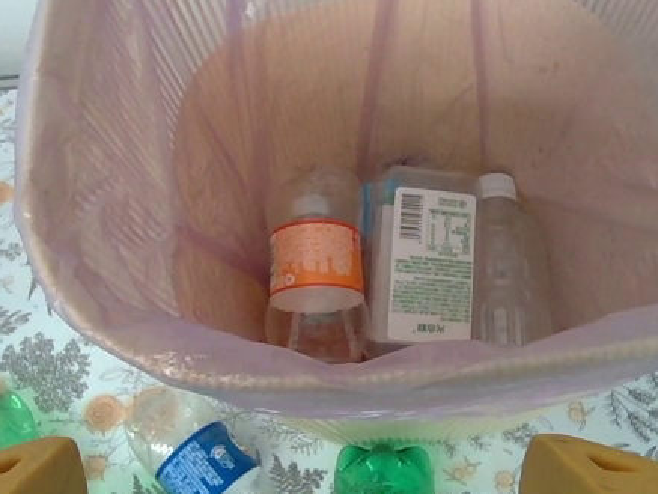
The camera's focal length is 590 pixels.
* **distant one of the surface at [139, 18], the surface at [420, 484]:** The surface at [420, 484].
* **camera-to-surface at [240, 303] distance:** 35.4 centimetres.
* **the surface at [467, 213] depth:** 37.4 centimetres.
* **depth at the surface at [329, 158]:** 45.4 centimetres.
